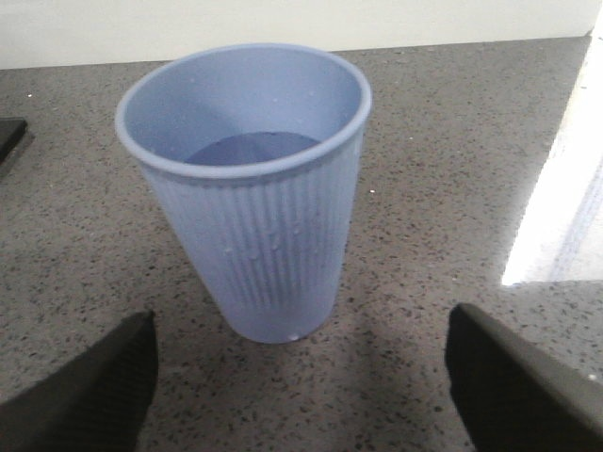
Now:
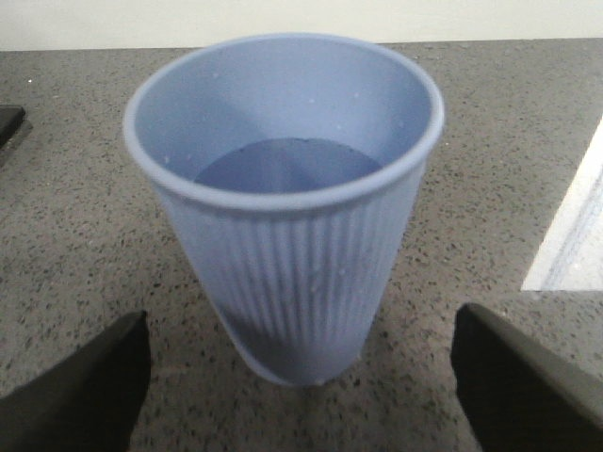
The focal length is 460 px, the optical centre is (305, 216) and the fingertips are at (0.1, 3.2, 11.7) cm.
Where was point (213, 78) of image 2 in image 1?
[190, 83]
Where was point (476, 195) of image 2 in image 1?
[434, 181]
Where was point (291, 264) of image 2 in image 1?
[253, 224]
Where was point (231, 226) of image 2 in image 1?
[202, 194]
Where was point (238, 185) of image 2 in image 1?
[208, 163]
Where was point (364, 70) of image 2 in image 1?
[315, 72]
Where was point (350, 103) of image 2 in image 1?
[306, 100]
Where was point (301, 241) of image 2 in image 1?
[259, 204]
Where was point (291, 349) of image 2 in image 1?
[264, 306]
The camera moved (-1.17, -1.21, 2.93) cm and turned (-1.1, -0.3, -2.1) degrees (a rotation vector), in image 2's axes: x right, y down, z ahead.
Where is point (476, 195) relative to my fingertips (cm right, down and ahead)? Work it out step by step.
Same point in image 1: (434, 181)
Lens distortion: small
With the camera's turn undone = (434, 181) rotated by (1.1, 0.3, 2.1) degrees = (438, 177)
Shift in x = 438 - 476 = -38 px
Pixels from centre = 438 - 305 = 133 px
Depth = (focal length * move right - pixels from centre * move ahead) / shift = (460 * (-1.17) - 133 * 2.93) / (-38) = (-538.2 - 389.69) / (-38) = -927.89 / (-38) = 24.4 cm
Right of the camera = (x - centre x) * depth / focal length = (476 - 305) * 24.4 / 460 = 9.1 cm
Down from the camera = (y - centre y) * depth / focal length = (195 - 216) * 24.4 / 460 = -1.1 cm
From the fingertips = (right, down, depth) - fingertips = (9.1, -1.1, 24.4) - (0.1, 3.2, 11.7) = (9.0, -4.3, 12.7) cm
Between the fingers? no
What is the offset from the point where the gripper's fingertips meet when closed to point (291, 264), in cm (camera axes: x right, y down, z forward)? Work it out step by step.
Same point in image 1: (253, 224)
Lens distortion: small
With the camera's turn undone = (253, 224) rotated by (1.1, 0.3, 2.1) degrees = (255, 213)
Shift in y = 213 - 264 = -51 px
Pixels from centre = 213 - 216 = -3 px
Depth = (focal length * move down - pixels from centre * move ahead) / shift = (460 * (-1.21) - (-3) * 2.93) / (-51) = (-556.6 - (-8.79)) / (-51) = -547.81 / (-51) = 10.7 cm
Right of the camera = (x - centre x) * depth / focal length = (291 - 305) * 10.7 / 460 = -0.3 cm
Down from the camera = (y - centre y) * depth / focal length = (264 - 216) * 10.7 / 460 = 1.1 cm
From the fingertips = (right, down, depth) - fingertips = (-0.3, 1.1, 10.7) - (0.1, 3.2, 11.7) = (-0.4, -2.1, -1.0) cm
Between the fingers? no
